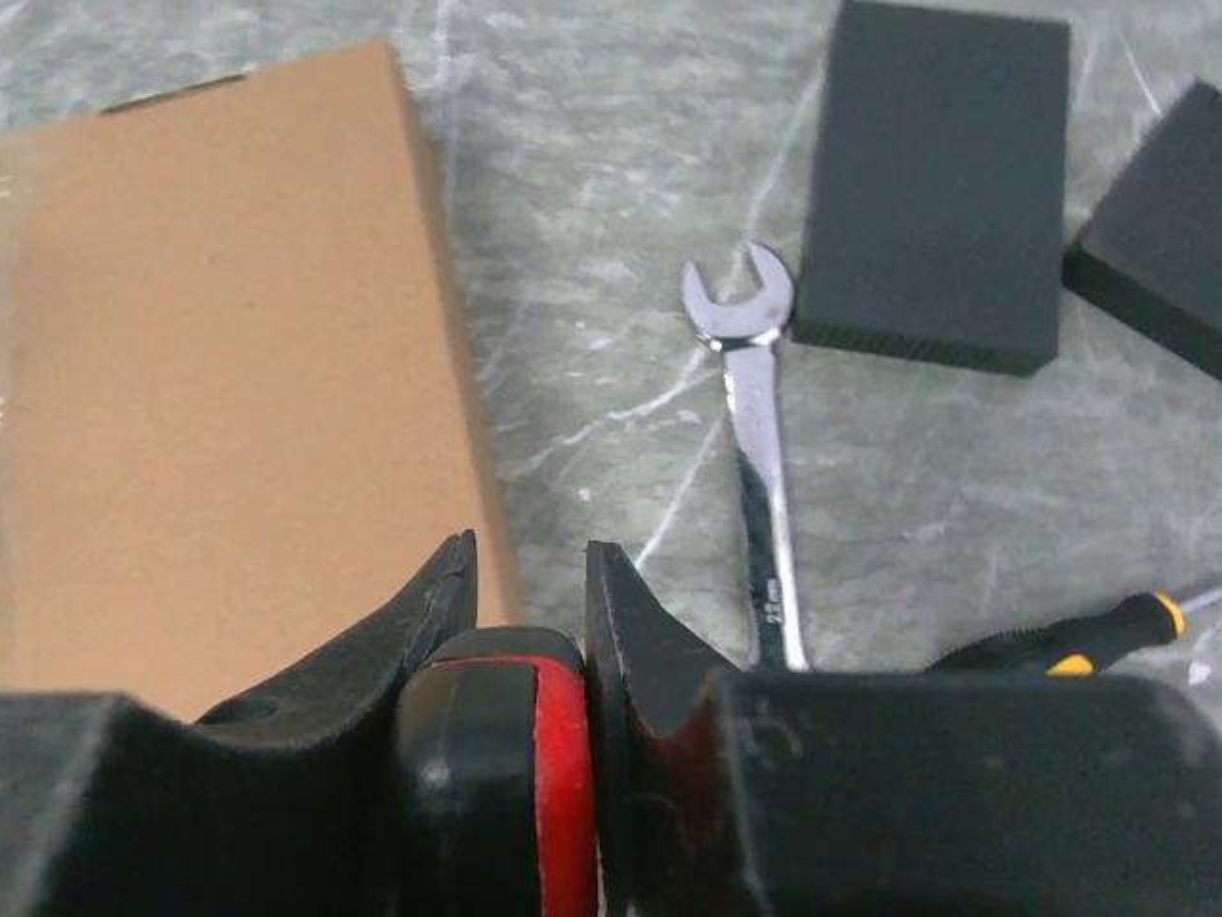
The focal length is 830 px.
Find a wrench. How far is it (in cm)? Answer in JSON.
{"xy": [737, 329], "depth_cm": 34.8}
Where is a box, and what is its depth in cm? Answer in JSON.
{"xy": [220, 430], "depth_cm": 29.2}
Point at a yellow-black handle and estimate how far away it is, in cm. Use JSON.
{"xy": [1081, 644], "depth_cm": 29.2}
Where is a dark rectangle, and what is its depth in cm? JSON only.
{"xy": [928, 285], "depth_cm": 33.0}
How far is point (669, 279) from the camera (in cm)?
36.5
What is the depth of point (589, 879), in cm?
7.7
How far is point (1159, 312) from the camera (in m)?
0.329
